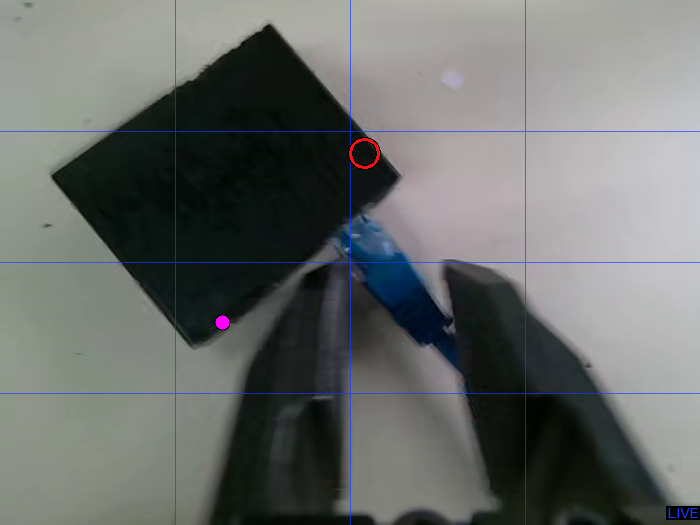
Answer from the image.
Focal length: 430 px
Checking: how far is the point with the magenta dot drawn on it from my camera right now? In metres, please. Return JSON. {"estimate_m": 0.087}
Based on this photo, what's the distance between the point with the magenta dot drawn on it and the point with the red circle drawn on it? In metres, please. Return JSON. {"estimate_m": 0.047}
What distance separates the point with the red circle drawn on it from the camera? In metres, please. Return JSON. {"estimate_m": 0.095}
